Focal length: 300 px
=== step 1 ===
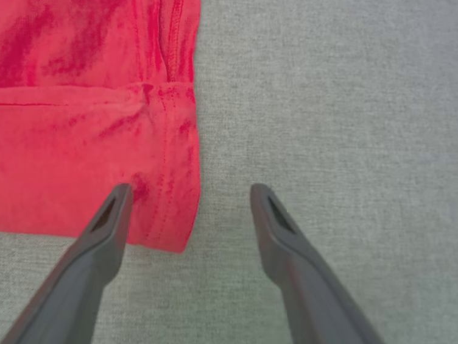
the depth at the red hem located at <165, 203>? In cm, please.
That's 13.9 cm.

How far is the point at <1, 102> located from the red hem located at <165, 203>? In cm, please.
Roughly 9.2 cm in a straight line.

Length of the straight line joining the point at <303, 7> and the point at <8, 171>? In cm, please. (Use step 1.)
About 19.4 cm apart.

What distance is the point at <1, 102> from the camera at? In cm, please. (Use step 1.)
Depth: 12.7 cm.

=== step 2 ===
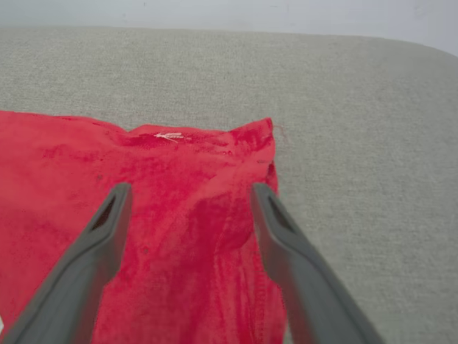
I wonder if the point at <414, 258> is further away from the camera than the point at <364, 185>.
No

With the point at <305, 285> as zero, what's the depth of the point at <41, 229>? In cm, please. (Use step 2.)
Approximately 8.7 cm.

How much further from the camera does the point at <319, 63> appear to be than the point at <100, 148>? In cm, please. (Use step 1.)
Roughly 5.0 cm.

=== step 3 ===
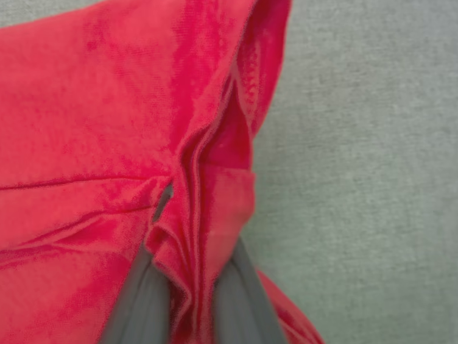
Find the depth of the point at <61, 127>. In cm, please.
10.6 cm from the camera.

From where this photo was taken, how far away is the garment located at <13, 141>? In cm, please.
Approximately 10.3 cm.

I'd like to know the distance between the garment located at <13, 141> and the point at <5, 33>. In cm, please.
roughly 4.3 cm

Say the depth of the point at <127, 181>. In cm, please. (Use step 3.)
Its depth is about 10.8 cm.

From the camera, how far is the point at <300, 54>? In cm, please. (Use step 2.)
Depth: 33.3 cm.

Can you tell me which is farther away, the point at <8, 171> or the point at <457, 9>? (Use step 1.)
The point at <457, 9> is the farther one.

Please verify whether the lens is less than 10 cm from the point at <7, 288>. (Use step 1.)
No

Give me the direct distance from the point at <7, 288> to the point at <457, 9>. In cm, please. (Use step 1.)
Straight line: 32.5 cm.

